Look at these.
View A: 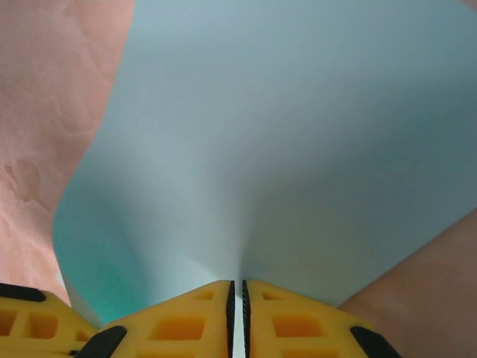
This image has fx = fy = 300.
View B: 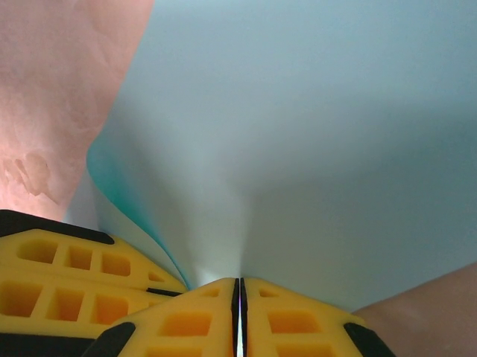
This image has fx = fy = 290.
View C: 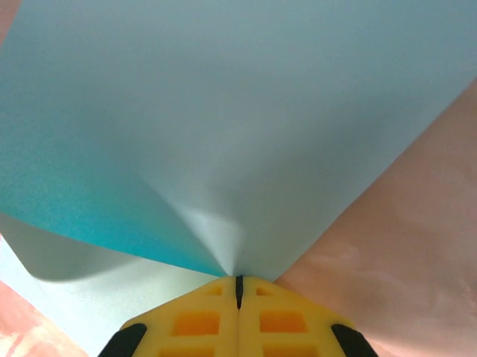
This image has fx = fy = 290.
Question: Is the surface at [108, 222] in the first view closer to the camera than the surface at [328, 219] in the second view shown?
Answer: nope

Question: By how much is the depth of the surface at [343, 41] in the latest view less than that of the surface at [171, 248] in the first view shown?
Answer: 0.053 m

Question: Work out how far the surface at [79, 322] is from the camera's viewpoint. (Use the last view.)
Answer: ~0.139 m

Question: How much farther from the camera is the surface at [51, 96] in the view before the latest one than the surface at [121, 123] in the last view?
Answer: 0.047 m

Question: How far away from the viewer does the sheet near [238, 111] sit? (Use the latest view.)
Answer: ~0.071 m

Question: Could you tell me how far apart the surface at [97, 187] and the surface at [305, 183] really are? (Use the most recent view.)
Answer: ~0.066 m

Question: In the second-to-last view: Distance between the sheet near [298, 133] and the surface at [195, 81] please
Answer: ~0.034 m

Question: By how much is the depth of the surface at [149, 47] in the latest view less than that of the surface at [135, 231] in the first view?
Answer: 0.048 m

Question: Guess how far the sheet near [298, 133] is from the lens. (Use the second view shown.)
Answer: ~0.071 m

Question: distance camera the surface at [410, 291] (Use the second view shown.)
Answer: ~0.066 m

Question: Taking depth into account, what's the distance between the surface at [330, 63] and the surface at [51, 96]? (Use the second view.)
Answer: ~0.123 m

